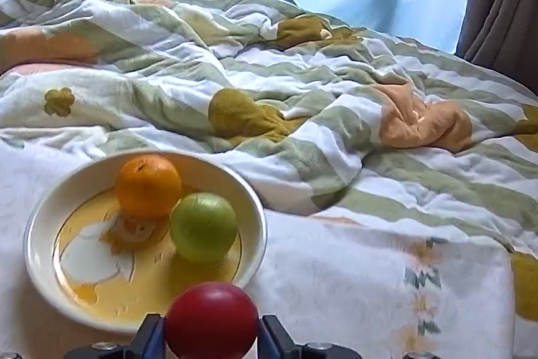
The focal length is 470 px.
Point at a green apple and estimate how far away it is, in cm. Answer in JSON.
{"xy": [203, 219], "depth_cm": 34.7}
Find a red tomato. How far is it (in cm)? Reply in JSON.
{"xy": [210, 326], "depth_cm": 13.0}
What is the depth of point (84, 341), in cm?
32.6
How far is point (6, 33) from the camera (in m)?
0.943
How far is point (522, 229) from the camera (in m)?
0.643
